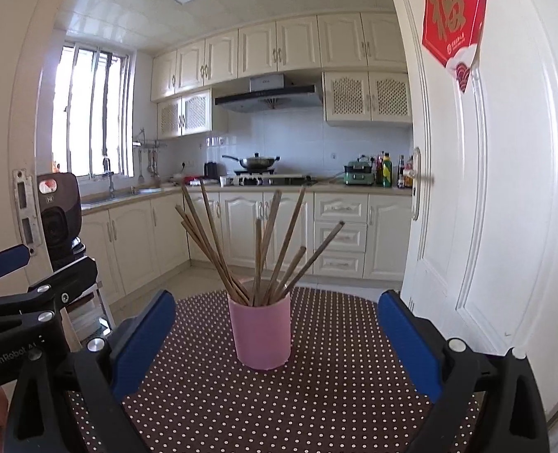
Of the point at column 159, row 171 and the point at column 282, row 332, the camera is farther from the point at column 159, row 171.
Out of the point at column 210, row 168 and the point at column 440, row 370, closest to the camera is the point at column 440, row 370.
The Euclidean distance from the point at column 330, row 183 to the point at column 223, row 20 measures 1.80 m.
In this image, the depth of the point at column 223, row 20 is roughly 1.72 m.
From the point at column 159, row 171 to the point at column 440, row 370 it is 2.98 m.
The camera is separated from the point at column 372, row 265 by 1.88 m.
